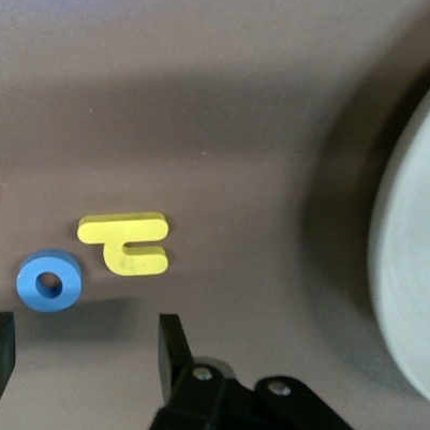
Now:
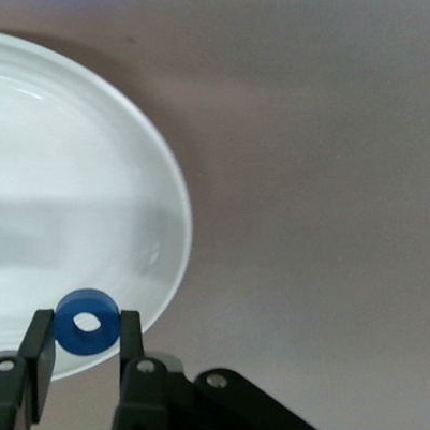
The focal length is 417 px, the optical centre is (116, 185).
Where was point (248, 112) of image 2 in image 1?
out of view
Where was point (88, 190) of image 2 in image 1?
out of view
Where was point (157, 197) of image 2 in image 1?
out of view
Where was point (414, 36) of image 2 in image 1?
out of view
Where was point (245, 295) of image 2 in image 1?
out of view
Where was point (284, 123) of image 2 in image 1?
out of view
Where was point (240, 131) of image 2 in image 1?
out of view
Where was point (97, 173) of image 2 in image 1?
out of view
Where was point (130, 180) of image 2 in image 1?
out of view
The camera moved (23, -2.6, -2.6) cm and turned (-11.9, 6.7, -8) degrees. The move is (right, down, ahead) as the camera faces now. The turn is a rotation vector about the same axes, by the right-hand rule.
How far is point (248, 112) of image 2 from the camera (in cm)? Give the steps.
Match in image 1: out of view, so can't triangulate
Depth by eye ≈ 19.4 cm
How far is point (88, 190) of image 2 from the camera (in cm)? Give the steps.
Match in image 1: out of view, so can't triangulate
Depth by eye ≈ 20.4 cm
